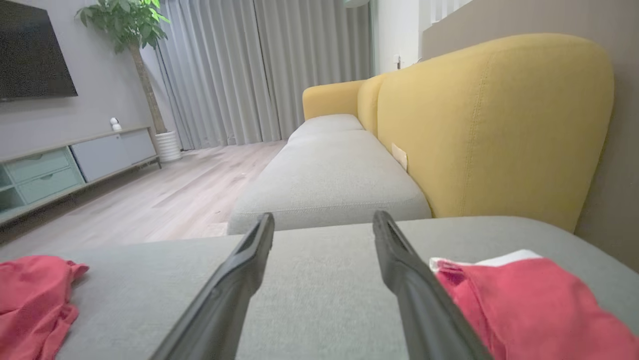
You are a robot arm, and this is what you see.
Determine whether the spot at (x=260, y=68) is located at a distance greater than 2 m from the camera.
Yes.
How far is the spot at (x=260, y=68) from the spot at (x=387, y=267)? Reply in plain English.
A string stretched from the spot at (x=260, y=68) to the spot at (x=387, y=267) would measure 3.89 m.
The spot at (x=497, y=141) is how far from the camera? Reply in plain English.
The spot at (x=497, y=141) sits 0.48 m from the camera.
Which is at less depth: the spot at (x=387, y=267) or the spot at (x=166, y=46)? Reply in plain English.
In the comparison between the spot at (x=387, y=267) and the spot at (x=166, y=46), the closer to the camera is the spot at (x=387, y=267).
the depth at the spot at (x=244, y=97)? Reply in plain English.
The spot at (x=244, y=97) sits 3.56 m from the camera.
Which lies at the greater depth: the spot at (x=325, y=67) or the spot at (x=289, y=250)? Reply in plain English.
As for the spot at (x=325, y=67) and the spot at (x=289, y=250), the farther away is the spot at (x=325, y=67).
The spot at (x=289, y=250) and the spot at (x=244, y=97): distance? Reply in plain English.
Straight-line distance, the spot at (x=289, y=250) to the spot at (x=244, y=97): 3.68 m.
